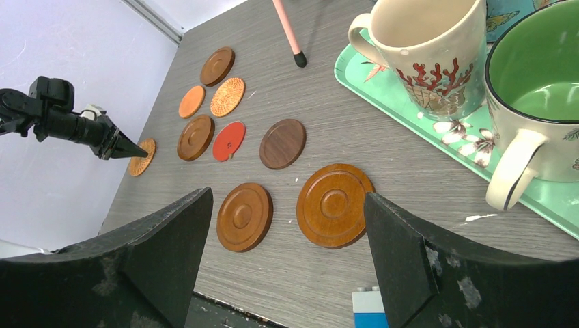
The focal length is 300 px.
estimated depth of the red disc at 232,134 - 57cm
axial distance tip to the grooved brown coaster at 282,146 - 24cm
forward gap from the gripper tips along the gripper's axis to the mint floral tray at 461,137 - 15cm
required lateral move for the mint floral tray at 461,137 - right
TCP lateral offset to the red disc at 232,134 - 11cm left
